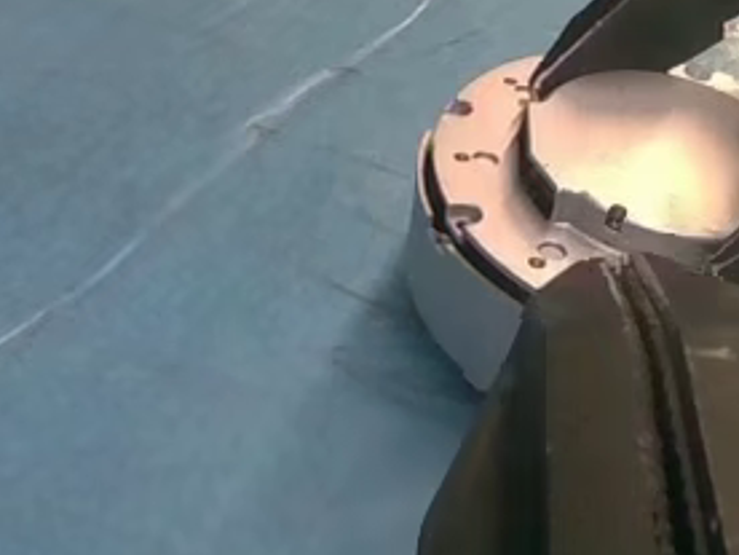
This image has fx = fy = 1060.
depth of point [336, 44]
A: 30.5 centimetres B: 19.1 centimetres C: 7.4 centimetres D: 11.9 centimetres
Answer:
A
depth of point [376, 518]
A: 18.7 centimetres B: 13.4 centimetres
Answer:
A
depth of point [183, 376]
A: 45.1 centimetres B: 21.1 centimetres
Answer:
B
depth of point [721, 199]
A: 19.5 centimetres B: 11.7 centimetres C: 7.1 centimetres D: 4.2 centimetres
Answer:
A
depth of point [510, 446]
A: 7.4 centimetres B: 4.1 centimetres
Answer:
A
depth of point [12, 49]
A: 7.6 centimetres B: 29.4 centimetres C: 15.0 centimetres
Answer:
B
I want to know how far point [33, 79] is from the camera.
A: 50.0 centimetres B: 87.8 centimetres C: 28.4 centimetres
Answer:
C
